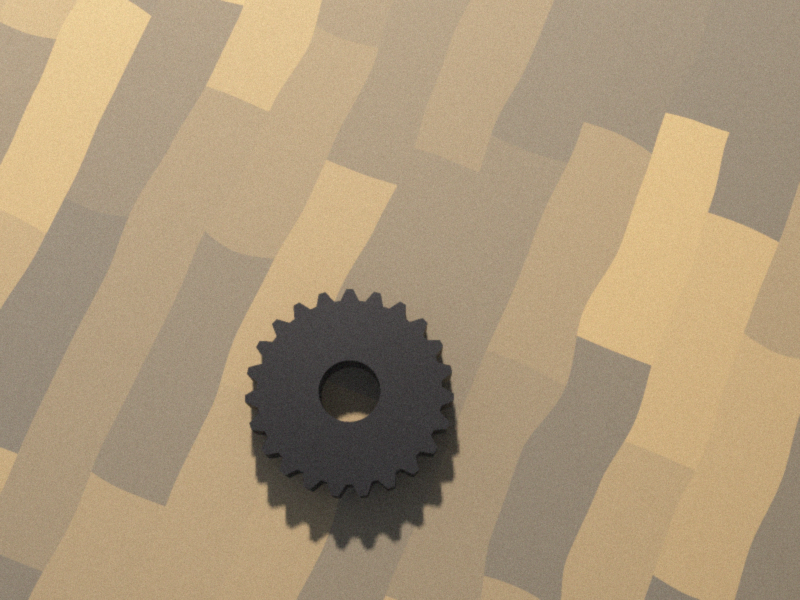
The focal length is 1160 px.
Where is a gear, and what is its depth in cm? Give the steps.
Position in the image: (329, 352)
Endpoints: (262, 356), (443, 433)
Size in pixels = √((443 - 262)² + (433 - 356)²) = 197 px
Actual size ≈ 4.2 cm
Distance = focal length × actual size / size in pixels = 1160 × 4.2 / 197 = 24.7 cm
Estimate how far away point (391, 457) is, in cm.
24.4
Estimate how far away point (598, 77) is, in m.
0.273
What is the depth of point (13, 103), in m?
0.272
